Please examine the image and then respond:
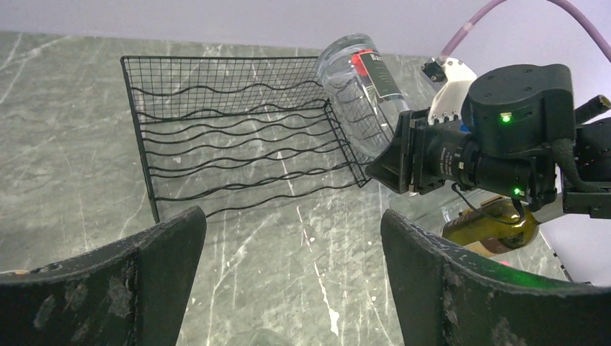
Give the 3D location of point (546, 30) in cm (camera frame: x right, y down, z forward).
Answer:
(57.7, -34.5, 73.4)

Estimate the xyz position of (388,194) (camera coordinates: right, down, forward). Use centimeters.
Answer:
(17.1, 4.0, 63.3)

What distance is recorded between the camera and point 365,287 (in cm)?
52.5

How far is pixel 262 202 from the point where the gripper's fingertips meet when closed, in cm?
38.6

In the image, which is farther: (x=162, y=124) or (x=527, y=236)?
(x=162, y=124)

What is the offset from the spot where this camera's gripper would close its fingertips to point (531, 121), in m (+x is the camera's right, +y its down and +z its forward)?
(0.187, -0.060, 0.096)

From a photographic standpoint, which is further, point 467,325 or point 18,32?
point 18,32

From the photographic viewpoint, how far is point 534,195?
0.932 feet

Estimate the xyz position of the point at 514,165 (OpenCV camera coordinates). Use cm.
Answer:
(19.3, -0.9, 28.2)

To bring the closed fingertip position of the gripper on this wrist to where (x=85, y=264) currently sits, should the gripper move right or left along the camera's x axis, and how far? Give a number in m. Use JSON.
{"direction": "left", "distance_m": 0.049}

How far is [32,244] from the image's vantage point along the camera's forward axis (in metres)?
0.391

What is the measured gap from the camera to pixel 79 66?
52.3 cm

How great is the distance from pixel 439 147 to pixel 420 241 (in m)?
0.271

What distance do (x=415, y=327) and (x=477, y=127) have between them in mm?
224

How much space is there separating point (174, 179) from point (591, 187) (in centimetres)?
50.0

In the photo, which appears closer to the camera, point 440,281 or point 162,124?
point 440,281

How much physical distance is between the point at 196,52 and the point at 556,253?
0.974 metres

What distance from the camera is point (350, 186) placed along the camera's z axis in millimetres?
609

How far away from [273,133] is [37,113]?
0.370 m

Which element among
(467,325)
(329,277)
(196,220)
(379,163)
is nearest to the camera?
(467,325)

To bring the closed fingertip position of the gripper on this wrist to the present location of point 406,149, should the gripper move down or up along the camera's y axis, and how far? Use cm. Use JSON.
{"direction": "up", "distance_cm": 4.7}

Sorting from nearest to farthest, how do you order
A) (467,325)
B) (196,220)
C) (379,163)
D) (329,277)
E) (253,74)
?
(467,325), (196,220), (379,163), (329,277), (253,74)

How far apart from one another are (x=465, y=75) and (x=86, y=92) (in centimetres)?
56.2

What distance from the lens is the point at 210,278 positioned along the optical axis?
44.7 centimetres

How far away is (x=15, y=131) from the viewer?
1.455 ft

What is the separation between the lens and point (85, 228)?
419mm

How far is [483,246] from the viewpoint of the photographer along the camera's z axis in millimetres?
467
